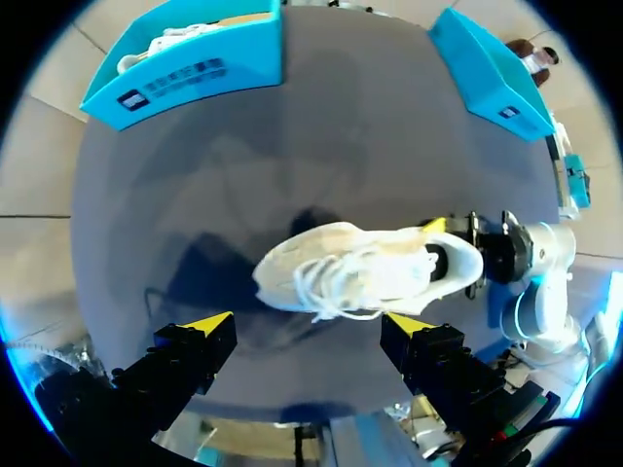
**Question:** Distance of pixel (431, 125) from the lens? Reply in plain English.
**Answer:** The range from the camera to pixel (431, 125) is 29.1 cm.

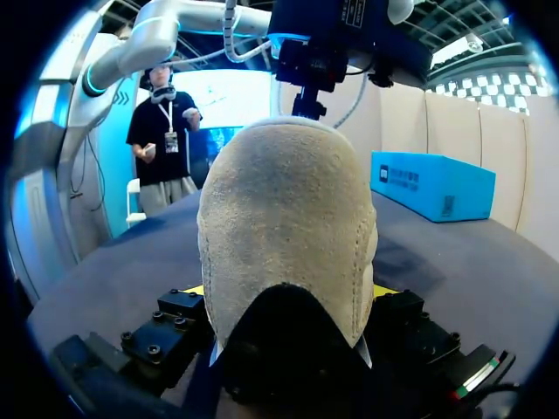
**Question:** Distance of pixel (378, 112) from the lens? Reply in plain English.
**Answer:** The range from the camera to pixel (378, 112) is 145.8 cm.

